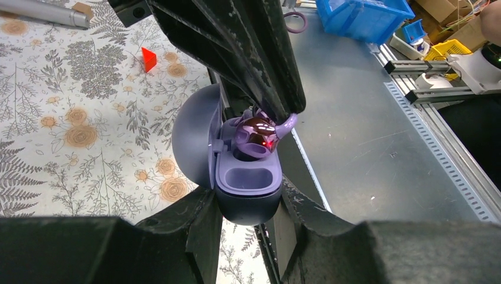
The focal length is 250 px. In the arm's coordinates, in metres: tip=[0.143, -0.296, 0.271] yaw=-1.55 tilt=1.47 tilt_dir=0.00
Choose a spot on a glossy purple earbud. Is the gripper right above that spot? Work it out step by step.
Glossy purple earbud: at (258, 135)
Going straight down, the gripper lands at: (248, 176)
Error right in the picture: about -0.007 m (measured in the arm's xy plane; from this camera angle, the point appears right of the landing spot)
Error up in the picture: about -0.008 m (measured in the arm's xy plane; from this camera angle, the point appears above the landing spot)
Picture right, in the arm's axes = (cos(yaw), sin(yaw)) = (cos(-1.55), sin(-1.55)) = (0.021, -1.000)
Picture up, in the arm's axes = (-sin(yaw), cos(yaw)) = (1.000, 0.021)
Move = error right * picture right + error up * picture up = -0.007 * (0.021, -1.000) + (-0.008) * (1.000, 0.021) = (-0.008, 0.007) m
Target = tip + move = (0.143, -0.296) + (-0.008, 0.007) = (0.135, -0.289) m
Distance to move = sqrt((-0.008)^2 + 0.007^2) = 0.011 m
Lined up (within 0.02 m)? 0.011 < 0.02, so yes
